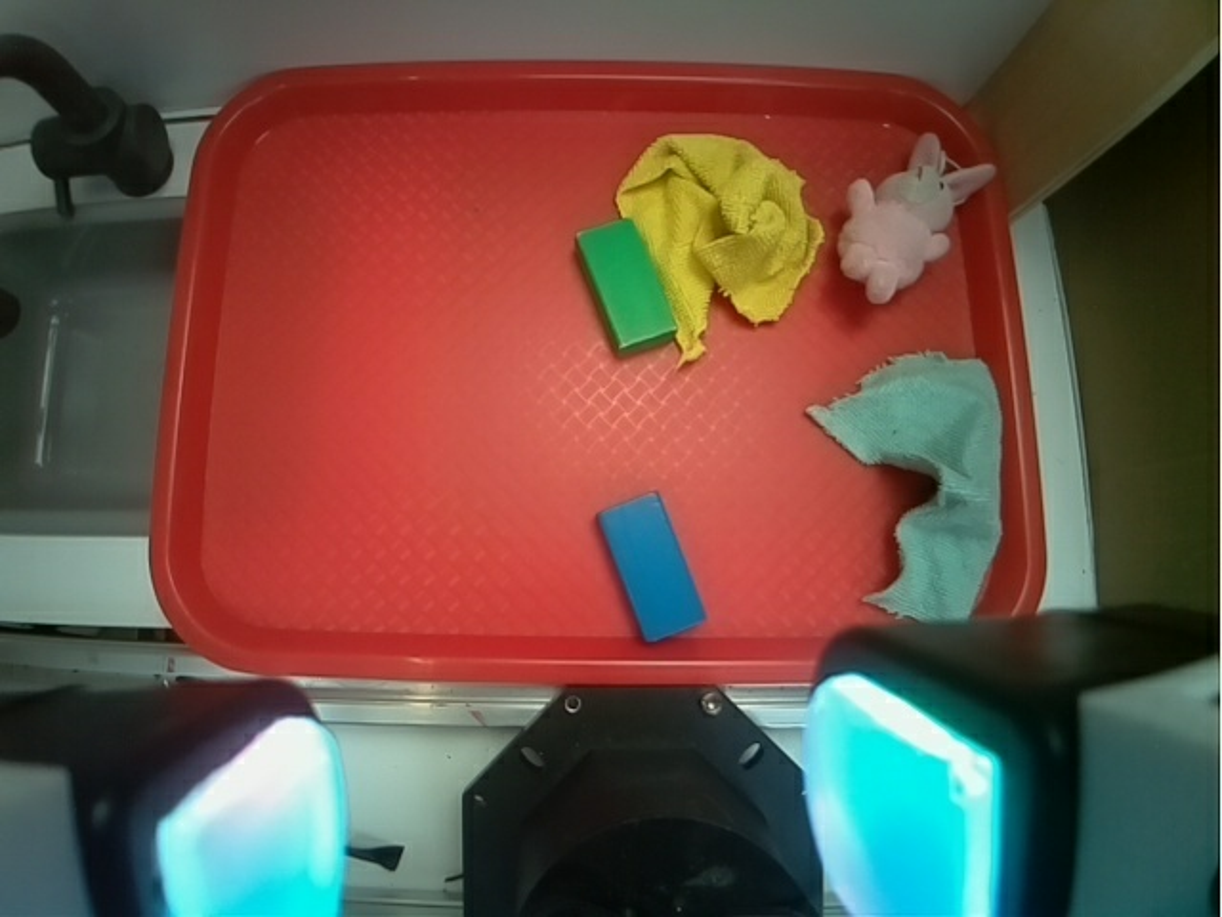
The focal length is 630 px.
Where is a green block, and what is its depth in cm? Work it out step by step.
Pixel: (625, 285)
Endpoints: (602, 227), (652, 347)
Apparent span = sqrt((652 - 602)^2 + (347 - 227)^2) = 130 px
True span ≈ 6.1 cm
Depth = focal length * true span / apparent span = 630 * 6.1 / 130 = 29.6 cm
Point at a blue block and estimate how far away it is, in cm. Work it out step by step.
Pixel: (650, 566)
Endpoints: (626, 501), (677, 635)
Apparent span = sqrt((677 - 626)^2 + (635 - 501)^2) = 143 px
True span ≈ 6.1 cm
Depth = focal length * true span / apparent span = 630 * 6.1 / 143 = 26.9 cm
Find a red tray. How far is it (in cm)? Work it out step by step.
Pixel: (384, 480)
Endpoints: (167, 373), (1026, 373)
Apparent span = 1026 - 167 = 859 px
True span ≈ 39.7 cm
Depth = focal length * true span / apparent span = 630 * 39.7 / 859 = 29.1 cm
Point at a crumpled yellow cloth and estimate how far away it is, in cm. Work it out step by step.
Pixel: (730, 224)
Endpoints: (686, 135), (764, 324)
Apparent span = sqrt((764 - 686)^2 + (324 - 135)^2) = 204 px
True span ≈ 9.8 cm
Depth = focal length * true span / apparent span = 630 * 9.8 / 204 = 30.3 cm
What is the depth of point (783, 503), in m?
0.288
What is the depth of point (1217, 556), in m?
0.233
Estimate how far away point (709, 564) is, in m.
0.283
